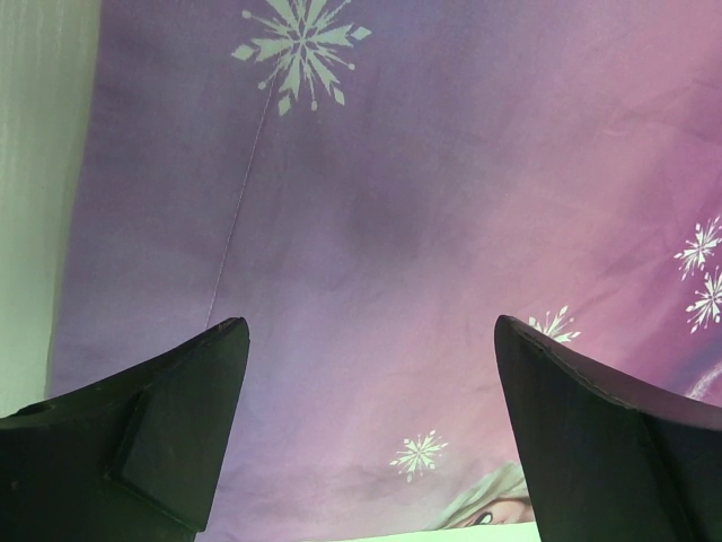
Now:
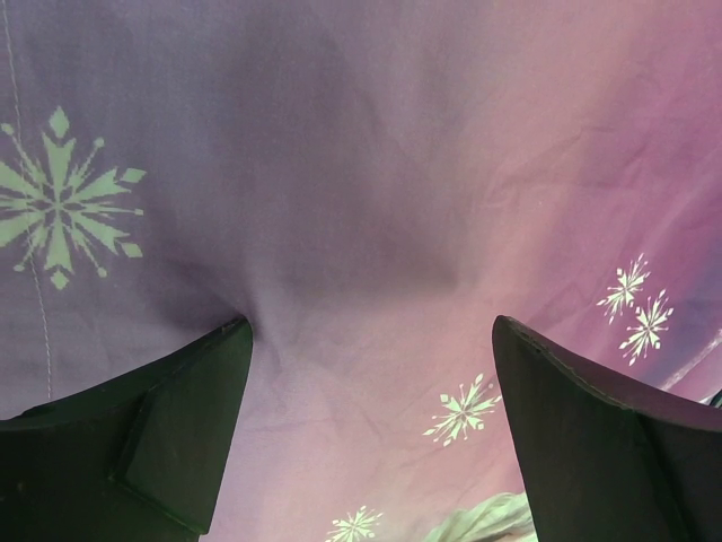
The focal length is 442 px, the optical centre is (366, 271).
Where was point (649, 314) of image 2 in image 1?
[715, 283]
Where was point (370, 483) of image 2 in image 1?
[447, 402]
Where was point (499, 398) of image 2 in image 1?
[576, 334]
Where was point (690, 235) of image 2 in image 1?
out of view
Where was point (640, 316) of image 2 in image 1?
[707, 283]
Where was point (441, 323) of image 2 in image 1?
[551, 234]
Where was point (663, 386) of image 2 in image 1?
[708, 376]
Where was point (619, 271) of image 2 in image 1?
[698, 226]
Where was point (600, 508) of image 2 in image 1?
on the gripper
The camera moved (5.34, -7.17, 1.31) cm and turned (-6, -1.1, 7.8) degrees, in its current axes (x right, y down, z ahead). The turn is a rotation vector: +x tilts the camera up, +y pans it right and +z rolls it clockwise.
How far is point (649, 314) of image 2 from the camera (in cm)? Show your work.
In image 1: (715, 283)
Lens distortion: small
Without the rotation = (715, 283) rotated by (6, 1.1, -7.8) degrees = (727, 187)
Disparity in y = 187 - 314 = -127 px
Pixels from centre = 187 - 271 = -84 px
Depth = (focal length * move down - pixels from centre * move ahead) / disparity = (442 * (-7.17) - (-84) * 1.31) / (-127) = (-3169.14 - (-110.04)) / (-127) = -3059.1 / (-127) = 24.1 cm
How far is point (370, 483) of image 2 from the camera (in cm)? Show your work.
In image 1: (447, 402)
Lens distortion: small
Without the rotation = (447, 402) rotated by (6, 1.1, -7.8) degrees = (467, 341)
Disparity in y = 341 - 483 = -142 px
Pixels from centre = 341 - 271 = 70 px
Depth = (focal length * move down - pixels from centre * move ahead) / disparity = (442 * (-7.17) - 70 * 1.31) / (-142) = (-3169.14 - 91.7) / (-142) = -3260.84 / (-142) = 23.0 cm
